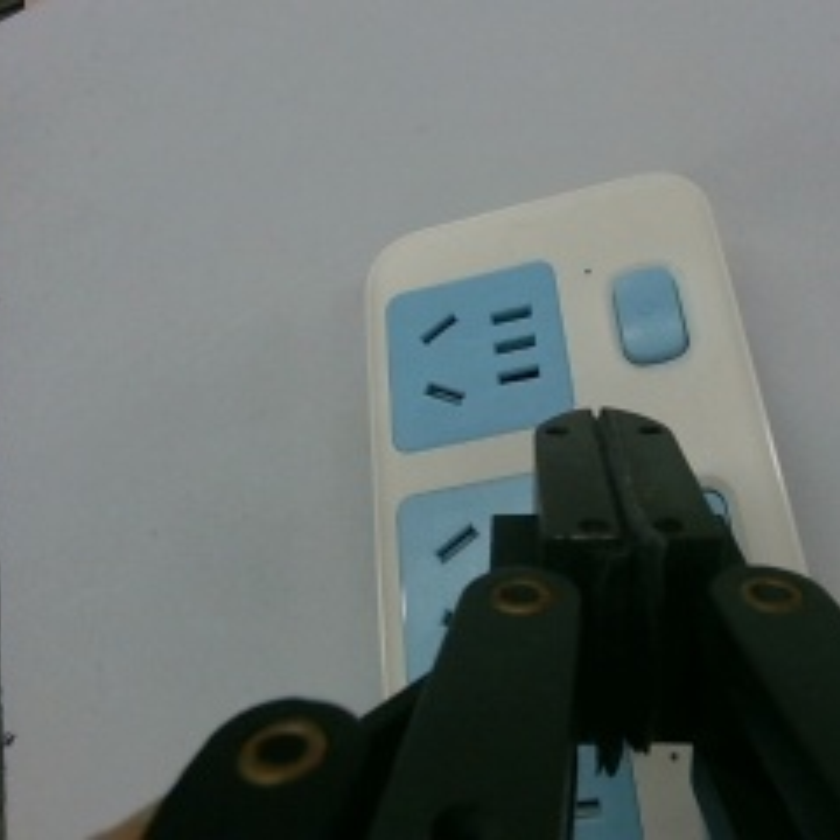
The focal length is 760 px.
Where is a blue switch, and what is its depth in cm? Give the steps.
Position in the image: (645, 295)
Edges: (617, 322), (679, 310)
Span in the image = √((679 - 617)² + (322 - 310)²) = 63 px
Real span ≈ 1.1 cm
Distance from the camera = focal length × real span / span in the image = 760 × 1.1 / 63 = 13.3 cm
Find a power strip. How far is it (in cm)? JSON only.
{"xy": [554, 306], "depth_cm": 14.0}
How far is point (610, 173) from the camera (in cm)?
18.4
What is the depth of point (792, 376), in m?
0.15
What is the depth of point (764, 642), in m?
0.07
